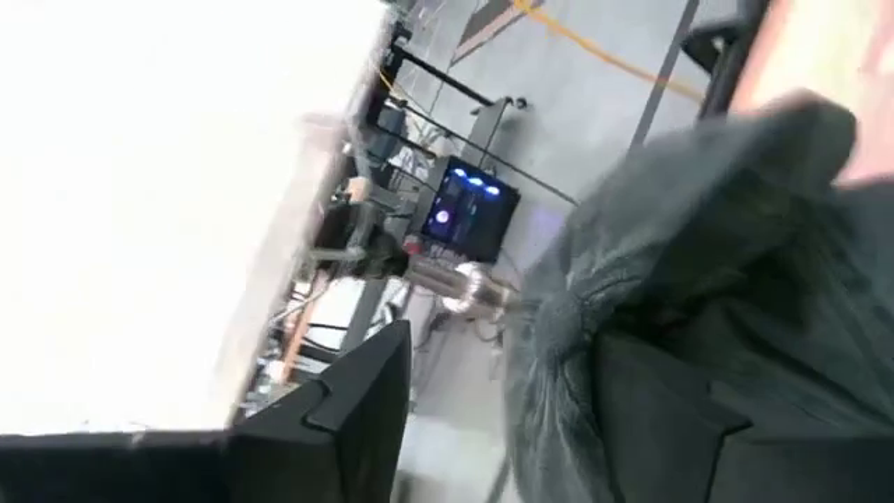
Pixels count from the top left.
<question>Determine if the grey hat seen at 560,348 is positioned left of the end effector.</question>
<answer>No.</answer>
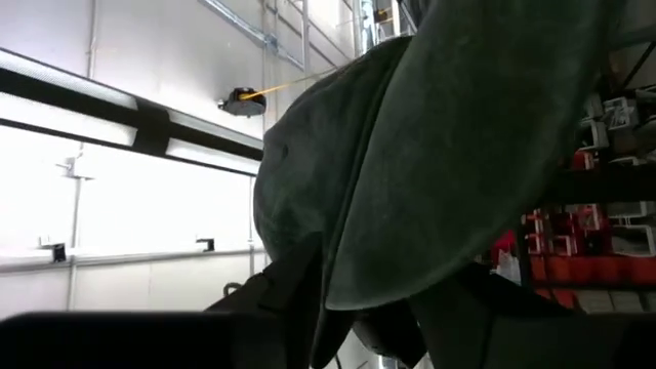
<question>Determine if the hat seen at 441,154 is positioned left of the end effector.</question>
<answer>No.</answer>
